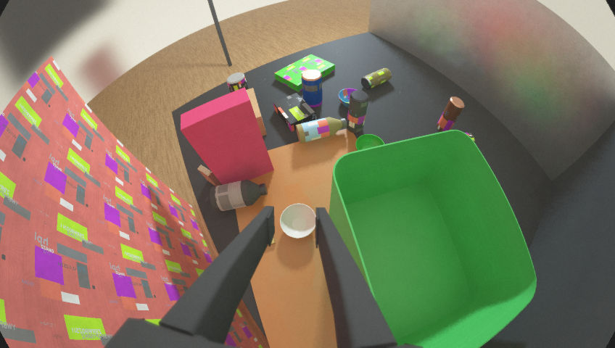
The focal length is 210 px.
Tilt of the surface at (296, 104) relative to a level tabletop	0 degrees
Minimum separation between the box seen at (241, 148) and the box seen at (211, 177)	0.4 in
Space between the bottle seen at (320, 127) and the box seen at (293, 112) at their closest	0.7 in
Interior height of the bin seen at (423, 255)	8.9 in
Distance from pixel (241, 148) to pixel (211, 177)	5.5 in
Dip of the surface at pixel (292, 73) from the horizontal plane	0 degrees
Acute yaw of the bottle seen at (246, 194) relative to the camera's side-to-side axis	12 degrees
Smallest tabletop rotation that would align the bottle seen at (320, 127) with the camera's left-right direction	16 degrees
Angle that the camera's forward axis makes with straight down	30 degrees
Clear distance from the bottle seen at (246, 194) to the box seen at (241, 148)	0.3 in
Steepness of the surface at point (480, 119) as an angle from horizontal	0 degrees
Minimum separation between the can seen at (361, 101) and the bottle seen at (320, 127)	0.3 in
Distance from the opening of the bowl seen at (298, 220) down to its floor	1.2 in
